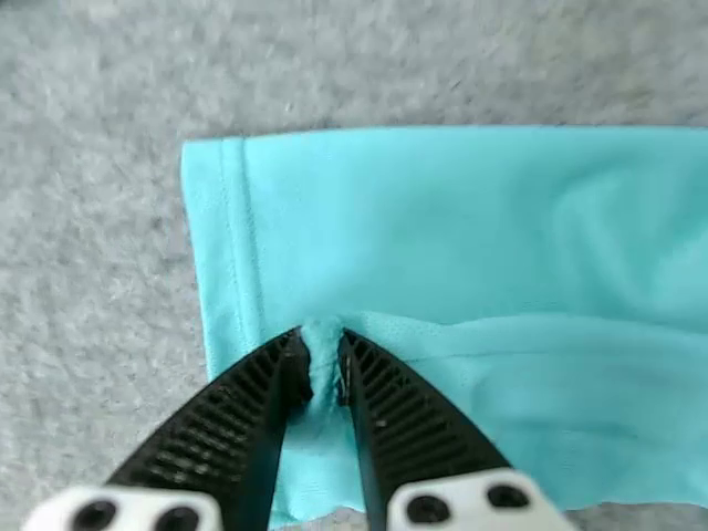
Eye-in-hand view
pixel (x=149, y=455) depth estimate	84 mm.
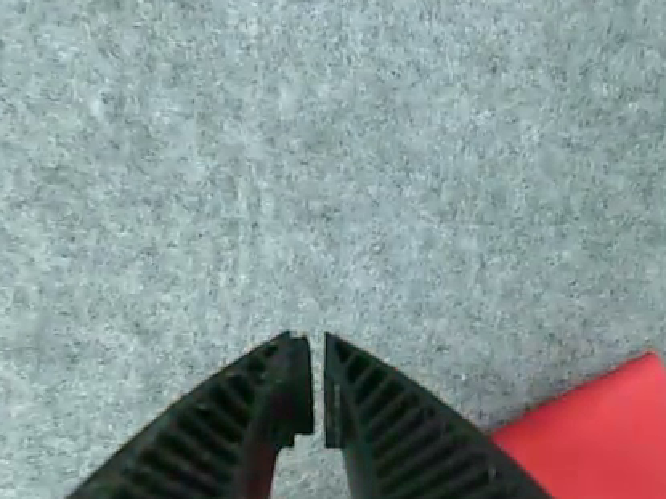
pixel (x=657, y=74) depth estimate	244 mm.
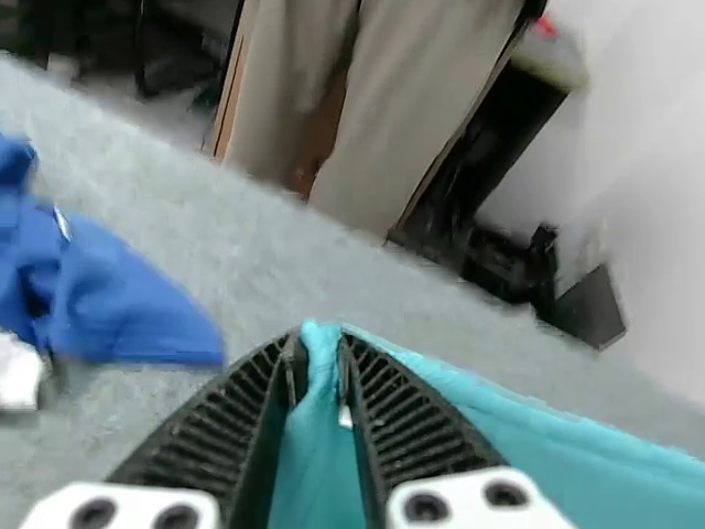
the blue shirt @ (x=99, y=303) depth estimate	317 mm.
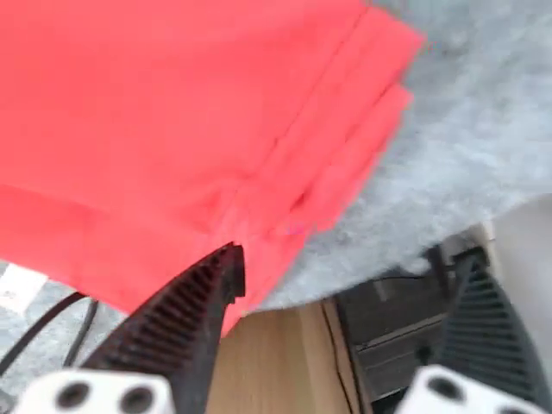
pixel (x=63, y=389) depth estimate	73 mm.
